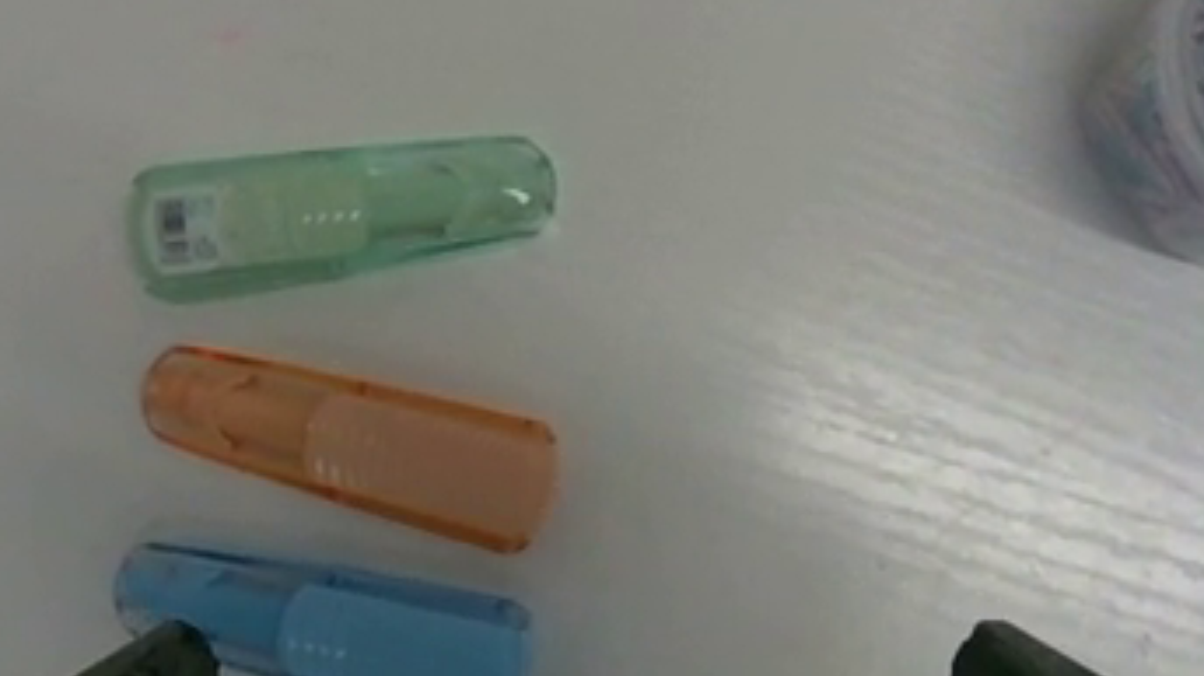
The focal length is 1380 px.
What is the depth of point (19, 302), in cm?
28.4
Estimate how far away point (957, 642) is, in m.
0.271
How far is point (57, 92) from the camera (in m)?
0.283
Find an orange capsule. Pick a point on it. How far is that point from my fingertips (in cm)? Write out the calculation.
Where the fingertips would meet: pixel (579, 657), depth ≈ 14.9 cm
Orange capsule: pixel (453, 467), depth ≈ 26.6 cm
Forward = object depth - fingertip depth = 26.6 - 14.9 = 11.7 cm
Right of the fingertips ≈ -2.6 cm
Down from the fingertips ≈ -1.8 cm
Total distance = sqrt(forward^2 + right^2 + down^2) = sqrt(11.7^2 + (-2.6)^2 + (-1.8)^2) = 12.1 cm
